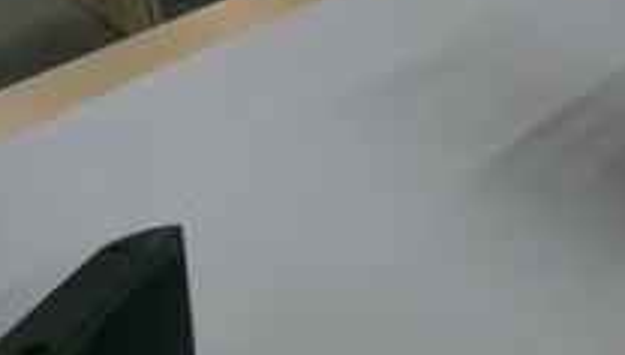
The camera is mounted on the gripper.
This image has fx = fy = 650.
Depth-wise, the surface at (x=404, y=212) or the surface at (x=244, y=94): which comes first? Answer in a sentence. The surface at (x=404, y=212) is nearer the lens.
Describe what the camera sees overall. A plain, pale grey-white surface fills most of the view, with soft shadows falling across its right side. A light wooden edge runs along the upper left, with a darker area beyond it. A dark gripper finger pokes in from the lower left.
At what distance from the camera does the surface at (x=1, y=49) appear? Answer in a sentence. Its depth is about 1999 mm.
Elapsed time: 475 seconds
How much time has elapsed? 475 seconds
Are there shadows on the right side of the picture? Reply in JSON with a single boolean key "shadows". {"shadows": true}
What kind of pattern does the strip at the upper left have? Faint wood grain
quick check: the surface at (x=410, y=124) or the white table cover @ (x=422, y=230) closer to cam? Answer in a sentence. It looks like the white table cover @ (x=422, y=230) is nearer.
